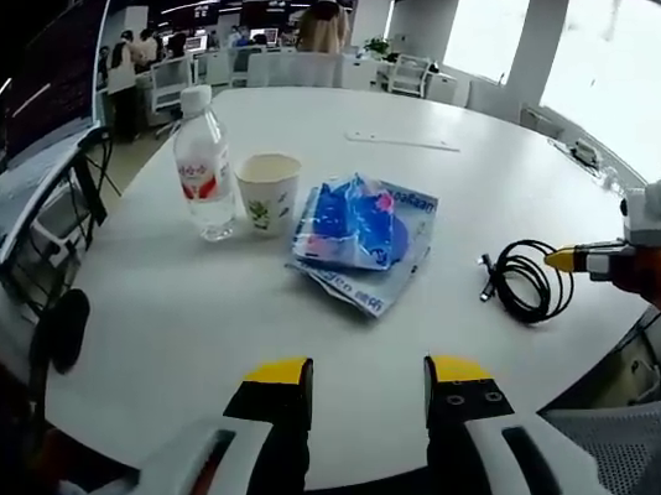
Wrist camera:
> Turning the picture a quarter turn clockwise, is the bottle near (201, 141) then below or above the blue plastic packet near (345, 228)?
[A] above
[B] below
[A] above
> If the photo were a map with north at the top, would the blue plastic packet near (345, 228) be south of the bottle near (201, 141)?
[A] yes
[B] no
[A] yes
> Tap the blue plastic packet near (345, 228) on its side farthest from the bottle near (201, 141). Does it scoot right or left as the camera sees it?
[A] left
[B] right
[A] left
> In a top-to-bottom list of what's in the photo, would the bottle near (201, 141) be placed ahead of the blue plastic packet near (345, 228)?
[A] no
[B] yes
[B] yes
